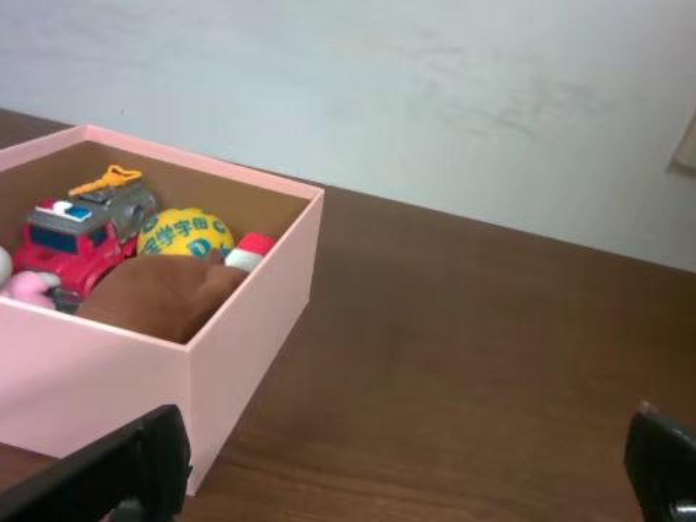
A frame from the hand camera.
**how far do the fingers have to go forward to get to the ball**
I'd say 23.1 centimeters.

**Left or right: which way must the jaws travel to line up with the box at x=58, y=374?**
The box? left.

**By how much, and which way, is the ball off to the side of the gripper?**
Around 16.1 centimeters to the left.

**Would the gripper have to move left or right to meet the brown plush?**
For the brown plush, it's left.

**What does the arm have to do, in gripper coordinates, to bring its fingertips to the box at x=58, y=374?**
Move 15.5 centimeters to the left, 5.9 centimeters down and 9.1 centimeters forward.

